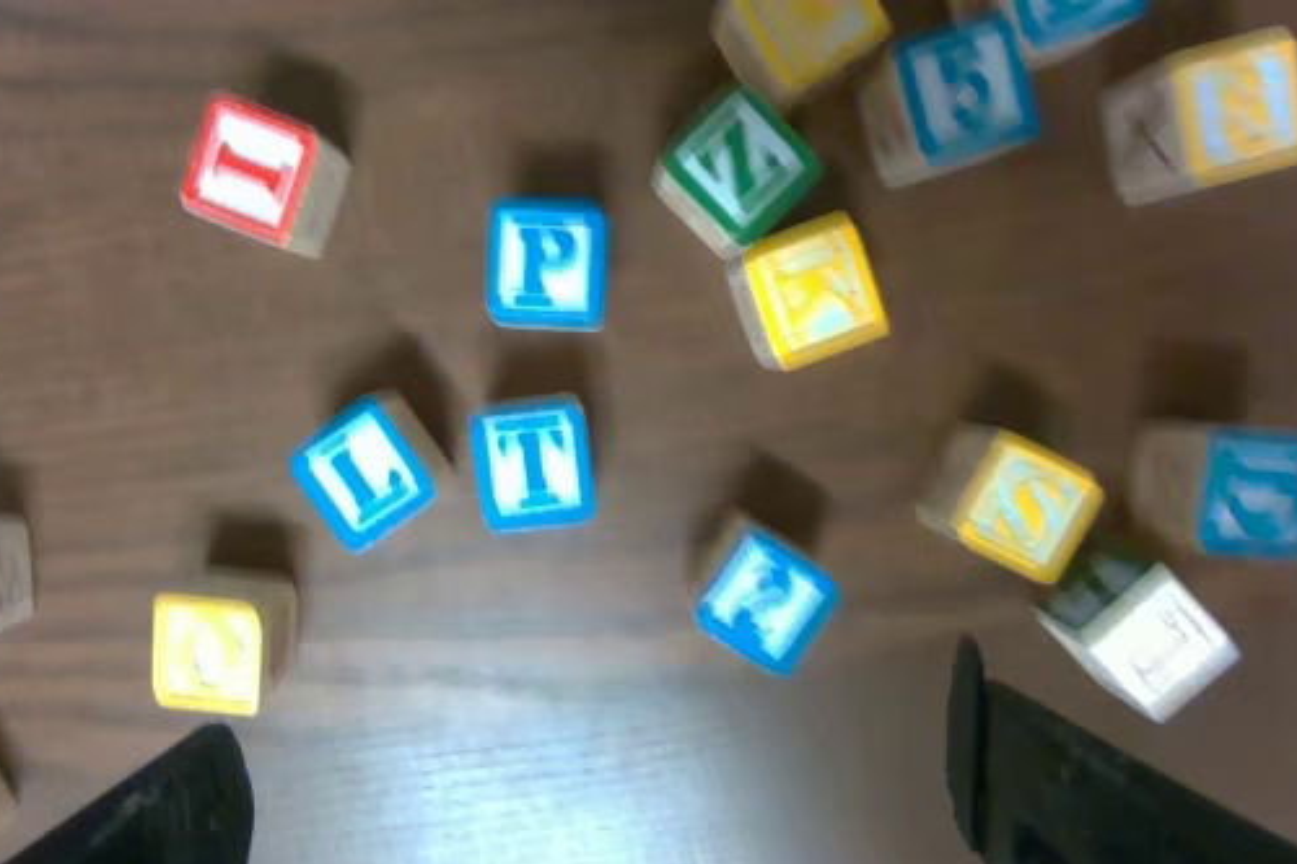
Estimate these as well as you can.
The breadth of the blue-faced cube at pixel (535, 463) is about 3.0 centimetres.
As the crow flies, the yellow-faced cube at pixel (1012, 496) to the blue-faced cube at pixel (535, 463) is 12.8 centimetres.
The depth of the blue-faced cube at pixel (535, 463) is 22.5 centimetres.
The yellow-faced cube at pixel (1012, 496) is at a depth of 22.4 centimetres.
